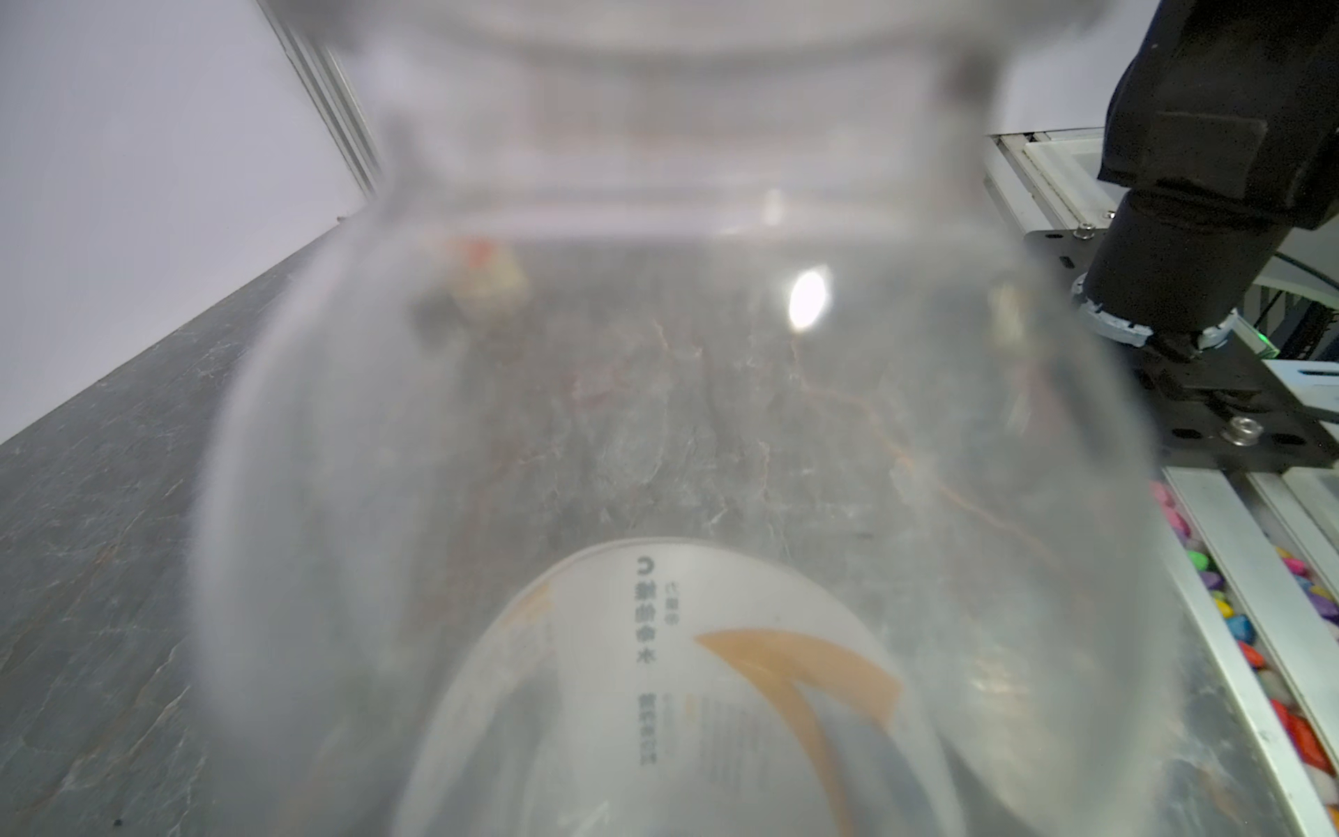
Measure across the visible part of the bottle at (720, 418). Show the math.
Real span ≈ 54.3 cm
Edge pixels: (221, 418), (1136, 418)
Span in the image = 1136 - 221 = 915 px
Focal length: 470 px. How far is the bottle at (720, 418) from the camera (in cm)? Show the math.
Distance = focal length * real span / span in the image = 470 * 54.3 / 915 = 27.9 cm
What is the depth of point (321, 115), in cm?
60.2
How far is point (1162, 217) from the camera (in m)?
0.210
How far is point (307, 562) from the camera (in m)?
0.232
